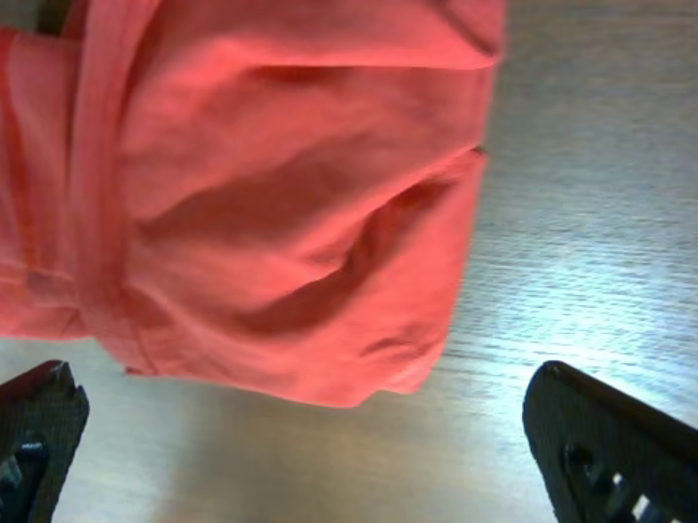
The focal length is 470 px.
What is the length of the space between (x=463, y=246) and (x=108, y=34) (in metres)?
0.152

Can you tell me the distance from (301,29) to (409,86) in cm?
4.1

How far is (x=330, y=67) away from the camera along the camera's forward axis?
162 mm

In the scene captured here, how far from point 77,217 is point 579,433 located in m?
0.187

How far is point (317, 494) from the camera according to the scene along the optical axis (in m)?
0.332

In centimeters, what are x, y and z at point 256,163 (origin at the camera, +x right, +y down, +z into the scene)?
(-3.4, -3.6, 17.2)

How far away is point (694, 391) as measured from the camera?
247 mm

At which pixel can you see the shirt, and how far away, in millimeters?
(249, 189), 174 millimeters

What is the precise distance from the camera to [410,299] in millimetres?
185

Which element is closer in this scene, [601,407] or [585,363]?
[601,407]

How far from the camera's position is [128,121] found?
0.171 metres

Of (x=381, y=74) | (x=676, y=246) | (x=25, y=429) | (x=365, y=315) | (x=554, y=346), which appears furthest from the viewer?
(x=554, y=346)

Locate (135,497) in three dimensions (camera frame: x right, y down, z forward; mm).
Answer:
(-176, 195, 372)

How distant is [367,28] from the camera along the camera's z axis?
152mm

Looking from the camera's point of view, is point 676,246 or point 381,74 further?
point 676,246

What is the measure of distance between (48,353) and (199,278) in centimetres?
18.9

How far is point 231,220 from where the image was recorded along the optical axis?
0.176 m

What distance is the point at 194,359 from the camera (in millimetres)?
220
